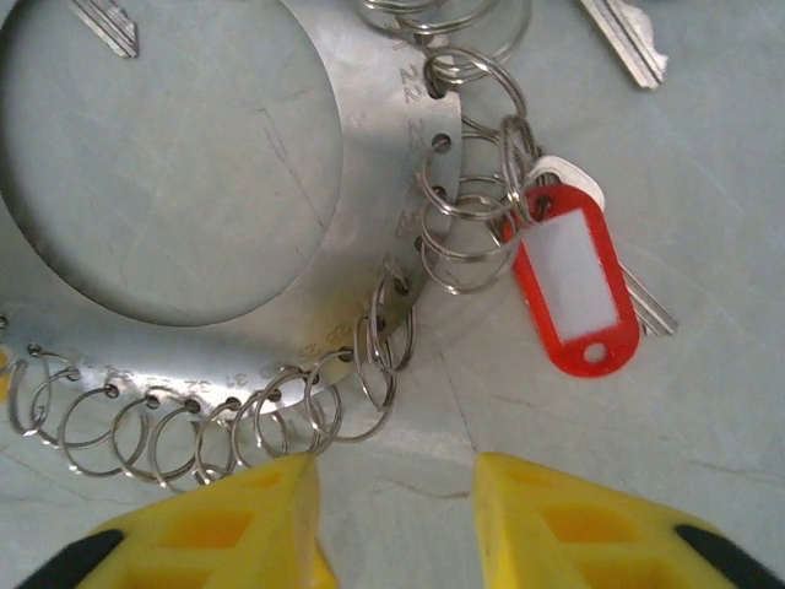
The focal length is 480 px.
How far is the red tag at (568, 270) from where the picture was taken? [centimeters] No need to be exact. 12 centimeters
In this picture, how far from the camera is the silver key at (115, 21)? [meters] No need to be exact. 0.11 meters
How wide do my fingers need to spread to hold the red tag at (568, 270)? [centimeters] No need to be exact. 2 centimeters
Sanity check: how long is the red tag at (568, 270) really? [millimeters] 49 millimeters
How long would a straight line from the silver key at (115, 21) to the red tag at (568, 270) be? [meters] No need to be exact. 0.12 meters
